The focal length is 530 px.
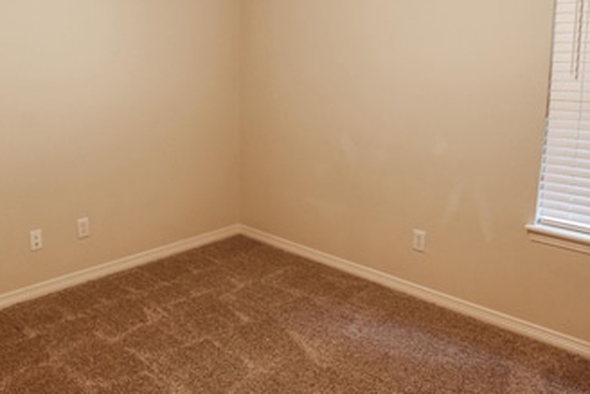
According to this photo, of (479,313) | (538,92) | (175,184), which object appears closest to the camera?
(538,92)

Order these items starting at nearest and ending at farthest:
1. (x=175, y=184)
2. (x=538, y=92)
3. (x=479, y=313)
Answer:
1. (x=538, y=92)
2. (x=479, y=313)
3. (x=175, y=184)

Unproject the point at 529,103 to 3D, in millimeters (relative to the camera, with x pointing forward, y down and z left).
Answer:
(2557, -457, -1121)

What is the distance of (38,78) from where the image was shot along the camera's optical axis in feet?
9.22

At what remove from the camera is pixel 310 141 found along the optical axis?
3518mm

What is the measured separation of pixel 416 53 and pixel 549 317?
149 centimetres

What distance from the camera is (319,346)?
2.68 meters

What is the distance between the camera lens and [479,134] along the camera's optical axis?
9.00 ft

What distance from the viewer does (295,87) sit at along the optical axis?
3.50m

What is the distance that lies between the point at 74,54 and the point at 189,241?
1528 millimetres

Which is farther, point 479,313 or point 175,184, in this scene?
point 175,184

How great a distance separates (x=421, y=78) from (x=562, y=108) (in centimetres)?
71

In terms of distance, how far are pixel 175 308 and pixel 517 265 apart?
180cm

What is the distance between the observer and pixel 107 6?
2997 millimetres

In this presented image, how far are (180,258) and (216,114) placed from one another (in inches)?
40.8

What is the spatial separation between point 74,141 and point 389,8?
1.98 m

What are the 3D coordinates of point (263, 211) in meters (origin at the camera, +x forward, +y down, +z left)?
(3.96, 0.09, 0.24)

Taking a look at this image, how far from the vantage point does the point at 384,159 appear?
316 cm

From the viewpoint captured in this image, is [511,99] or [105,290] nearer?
[511,99]

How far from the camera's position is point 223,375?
8.02 ft

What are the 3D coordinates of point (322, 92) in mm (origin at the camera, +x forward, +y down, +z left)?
(3358, -677, -174)

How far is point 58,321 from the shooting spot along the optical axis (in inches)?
112

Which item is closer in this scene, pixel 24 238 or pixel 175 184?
pixel 24 238
